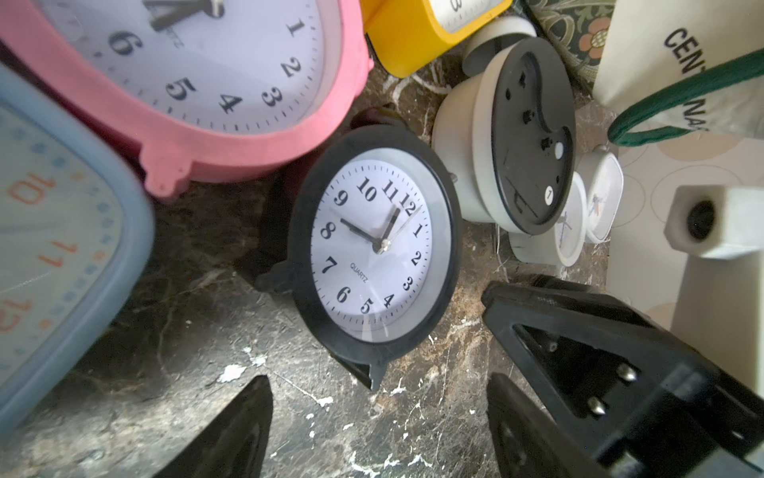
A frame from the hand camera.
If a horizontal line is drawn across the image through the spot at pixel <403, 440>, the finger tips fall above it.
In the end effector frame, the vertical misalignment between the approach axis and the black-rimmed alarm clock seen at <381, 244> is 0.9 inches up.
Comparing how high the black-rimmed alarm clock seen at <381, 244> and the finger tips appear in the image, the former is higher.
